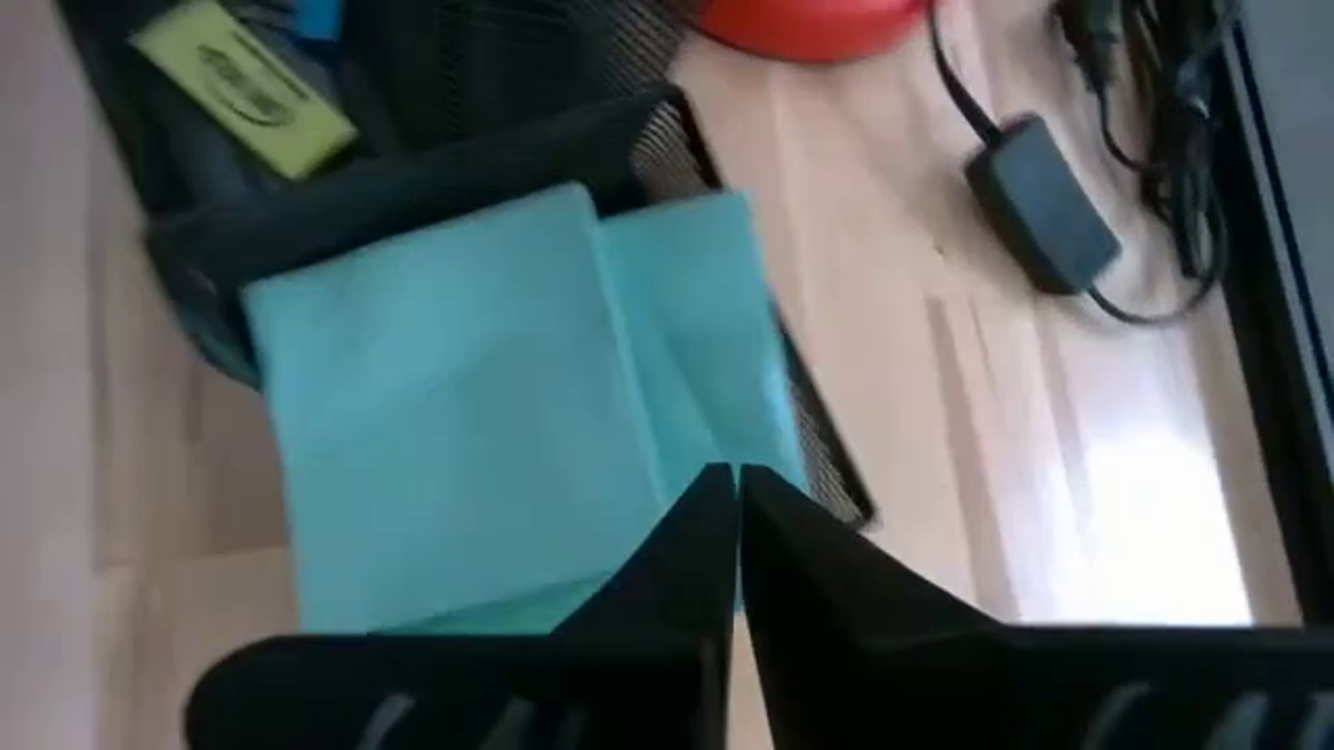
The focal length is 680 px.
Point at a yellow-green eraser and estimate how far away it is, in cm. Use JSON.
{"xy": [219, 63], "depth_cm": 15.6}
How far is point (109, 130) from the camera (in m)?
0.149
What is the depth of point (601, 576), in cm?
12.7
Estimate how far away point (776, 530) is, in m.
0.080
